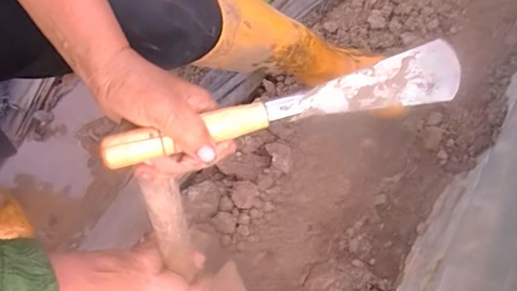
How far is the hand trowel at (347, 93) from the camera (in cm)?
35.4
